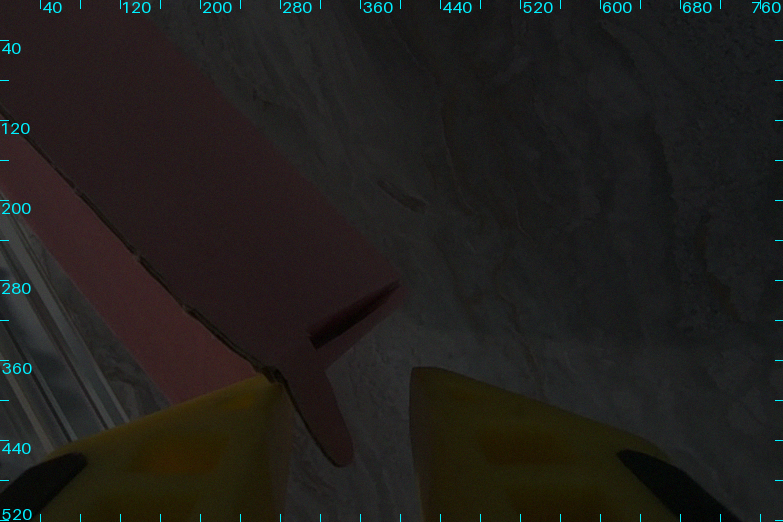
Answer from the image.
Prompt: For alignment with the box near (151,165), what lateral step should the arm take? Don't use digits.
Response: Left five centimetres

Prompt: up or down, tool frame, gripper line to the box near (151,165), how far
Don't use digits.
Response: Up two centimetres

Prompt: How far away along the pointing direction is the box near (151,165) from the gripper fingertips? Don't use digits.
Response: Five centimetres

